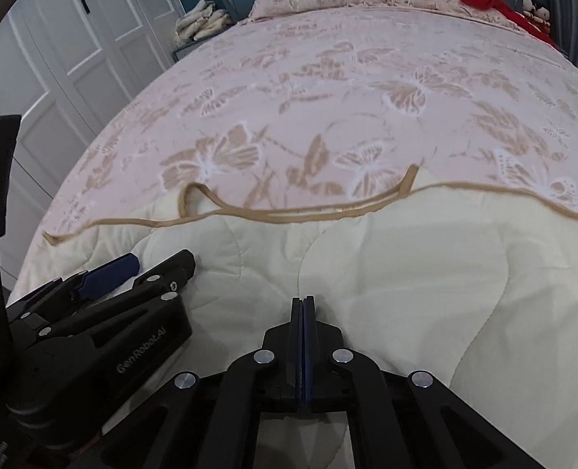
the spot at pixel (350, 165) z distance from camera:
8.0 in
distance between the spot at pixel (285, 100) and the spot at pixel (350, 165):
6.3 in
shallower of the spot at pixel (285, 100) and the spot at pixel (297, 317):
the spot at pixel (297, 317)
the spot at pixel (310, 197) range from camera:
7.6 in
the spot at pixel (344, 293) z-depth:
4.7 in
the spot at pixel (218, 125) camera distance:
12.1 in
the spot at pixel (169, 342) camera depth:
3.3 in
